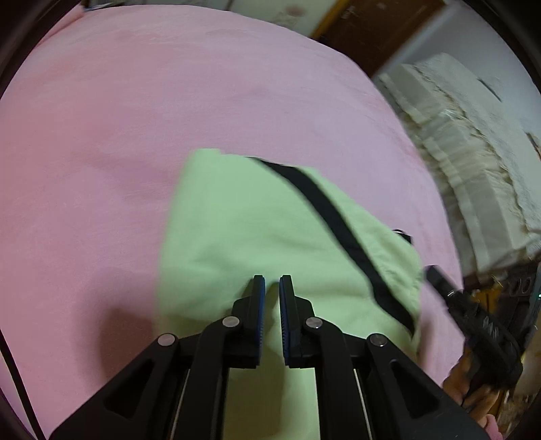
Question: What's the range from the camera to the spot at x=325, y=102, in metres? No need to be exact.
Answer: Maybe 0.29m.

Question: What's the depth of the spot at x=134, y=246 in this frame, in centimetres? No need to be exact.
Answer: The depth is 11cm.

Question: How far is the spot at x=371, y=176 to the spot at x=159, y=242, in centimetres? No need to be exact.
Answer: Close to 26cm.

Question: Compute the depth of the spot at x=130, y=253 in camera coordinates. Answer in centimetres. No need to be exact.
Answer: 11cm from the camera.

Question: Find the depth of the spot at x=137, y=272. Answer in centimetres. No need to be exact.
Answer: Roughly 11cm.

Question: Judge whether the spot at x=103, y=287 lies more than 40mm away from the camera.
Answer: Yes.

